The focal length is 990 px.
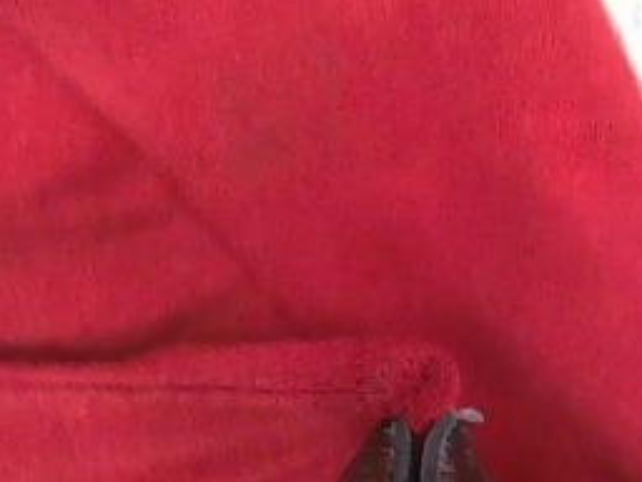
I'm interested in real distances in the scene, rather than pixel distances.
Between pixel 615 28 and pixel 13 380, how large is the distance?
0.110m

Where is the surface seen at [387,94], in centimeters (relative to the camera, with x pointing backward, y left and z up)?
(-15.4, -1.1, 2.2)

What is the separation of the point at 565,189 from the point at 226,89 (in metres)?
0.055

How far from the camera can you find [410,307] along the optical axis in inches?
6.43

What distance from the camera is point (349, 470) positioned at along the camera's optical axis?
11.9 centimetres

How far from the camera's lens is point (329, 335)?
16.5 cm

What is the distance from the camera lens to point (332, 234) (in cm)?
16.0

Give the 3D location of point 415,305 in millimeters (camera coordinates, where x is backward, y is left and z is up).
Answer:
(-163, -16, -11)

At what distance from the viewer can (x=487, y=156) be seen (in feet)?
0.510

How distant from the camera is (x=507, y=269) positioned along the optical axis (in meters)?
0.159

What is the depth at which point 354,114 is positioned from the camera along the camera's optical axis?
0.508 ft

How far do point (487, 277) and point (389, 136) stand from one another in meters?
0.028

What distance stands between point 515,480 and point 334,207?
0.199 ft

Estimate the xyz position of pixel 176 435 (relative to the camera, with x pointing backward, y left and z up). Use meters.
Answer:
(-0.164, 0.023, -0.032)

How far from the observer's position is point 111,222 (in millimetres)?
159

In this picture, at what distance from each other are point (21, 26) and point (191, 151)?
0.029 meters

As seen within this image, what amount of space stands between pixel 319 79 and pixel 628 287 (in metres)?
0.061

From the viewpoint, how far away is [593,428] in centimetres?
16.6
